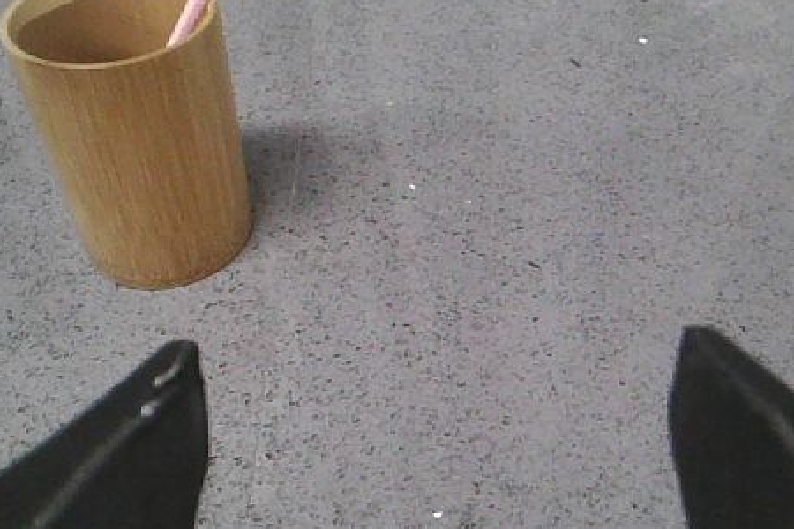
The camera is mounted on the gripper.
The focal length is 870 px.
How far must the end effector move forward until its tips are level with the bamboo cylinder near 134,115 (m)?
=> 0.22 m ahead.
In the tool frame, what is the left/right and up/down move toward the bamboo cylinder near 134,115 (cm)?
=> Go 12 cm left and 3 cm down.
